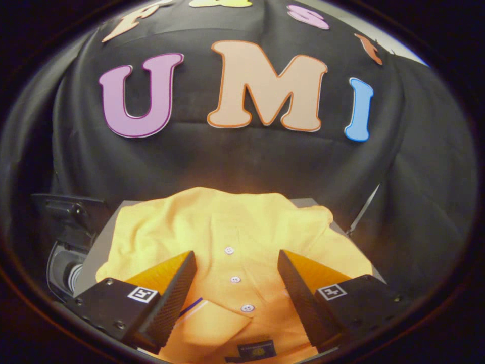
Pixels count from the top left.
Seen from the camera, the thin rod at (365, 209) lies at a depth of 31 in.
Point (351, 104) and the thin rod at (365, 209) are 28 in apart.
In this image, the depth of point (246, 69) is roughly 12 in.
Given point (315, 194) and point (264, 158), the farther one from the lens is point (315, 194).
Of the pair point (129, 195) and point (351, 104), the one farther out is point (129, 195).
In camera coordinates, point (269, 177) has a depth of 20 in.
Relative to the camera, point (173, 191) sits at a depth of 21 in.
